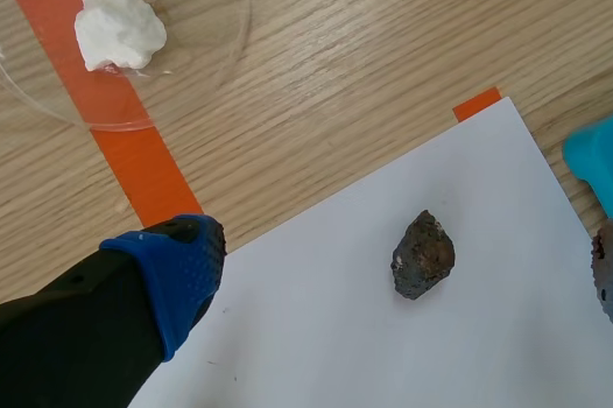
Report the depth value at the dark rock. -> That's 15 cm.
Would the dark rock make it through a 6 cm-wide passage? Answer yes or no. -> Yes.
